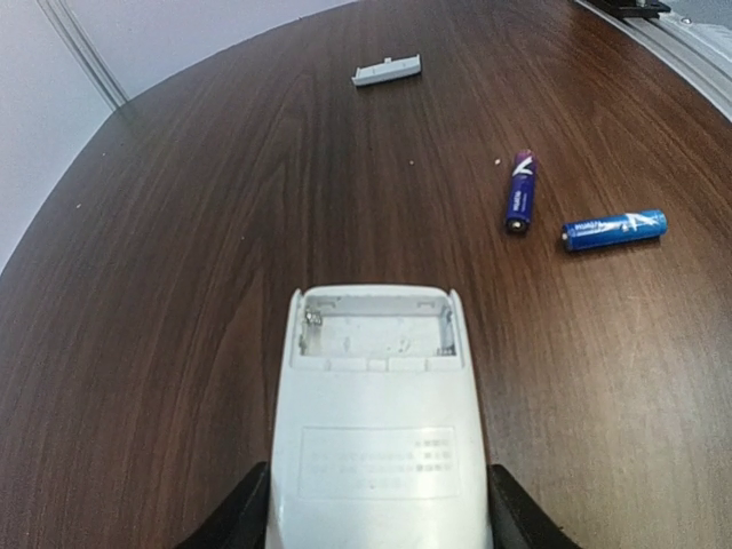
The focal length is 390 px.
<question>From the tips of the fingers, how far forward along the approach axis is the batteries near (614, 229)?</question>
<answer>0.056 m</answer>
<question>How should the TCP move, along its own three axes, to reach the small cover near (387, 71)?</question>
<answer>0.005 m to the right, 0.126 m up, 0.234 m forward</answer>
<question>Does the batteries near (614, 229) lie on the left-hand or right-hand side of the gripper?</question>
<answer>Right</answer>
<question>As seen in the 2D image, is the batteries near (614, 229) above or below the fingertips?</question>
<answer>Above</answer>
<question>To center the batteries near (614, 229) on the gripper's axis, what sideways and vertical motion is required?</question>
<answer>0.085 m to the right, 0.056 m up</answer>
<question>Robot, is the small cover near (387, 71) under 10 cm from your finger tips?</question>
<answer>No</answer>
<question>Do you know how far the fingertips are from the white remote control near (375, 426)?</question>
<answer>0.019 m</answer>
